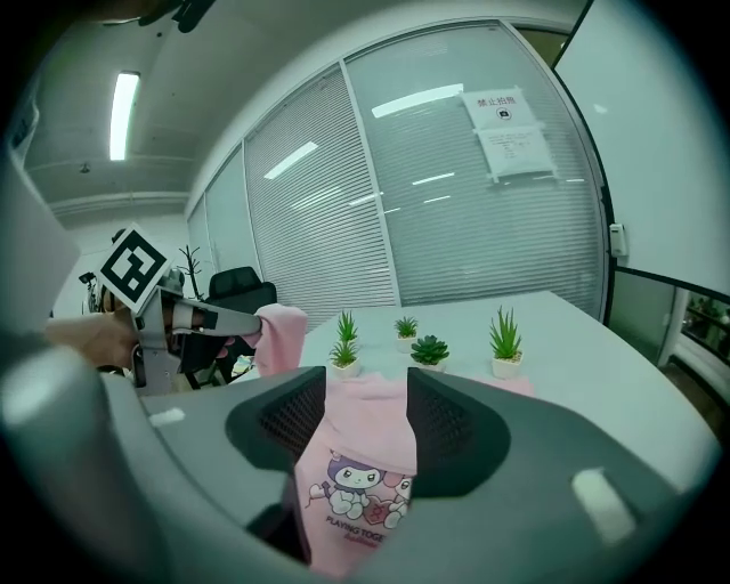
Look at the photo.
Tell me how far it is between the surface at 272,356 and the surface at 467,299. 80.6 cm or so.
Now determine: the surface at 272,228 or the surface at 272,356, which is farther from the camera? The surface at 272,228 is further away.
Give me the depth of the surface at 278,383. About 6.6 cm from the camera.
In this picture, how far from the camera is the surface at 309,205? 97.3 cm or so.
